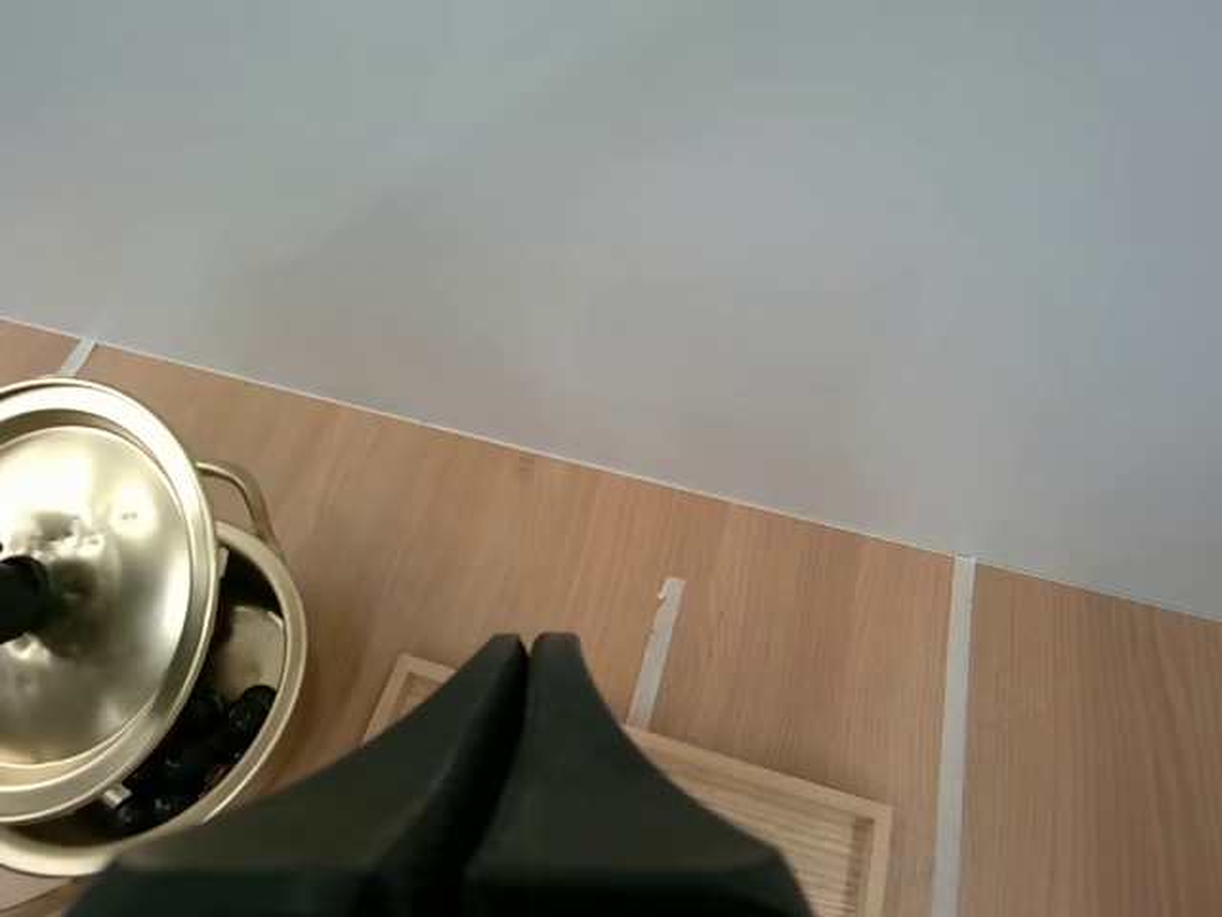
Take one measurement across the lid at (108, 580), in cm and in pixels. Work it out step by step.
Actual size ≈ 15.6 cm
Edges: (108, 388), (108, 788)
Apparent size = 788 - 388 = 400 px
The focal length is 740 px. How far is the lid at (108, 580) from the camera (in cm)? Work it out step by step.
Depth = focal length * actual size / apparent size = 740 * 15.6 / 400 = 28.9 cm
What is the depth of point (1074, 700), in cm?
39.8
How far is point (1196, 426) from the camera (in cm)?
29.5
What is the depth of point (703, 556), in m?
0.445
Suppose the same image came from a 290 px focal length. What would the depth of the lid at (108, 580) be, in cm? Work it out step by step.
Depth = focal length * actual size / apparent size = 290 * 15.6 / 400 = 11.3 cm
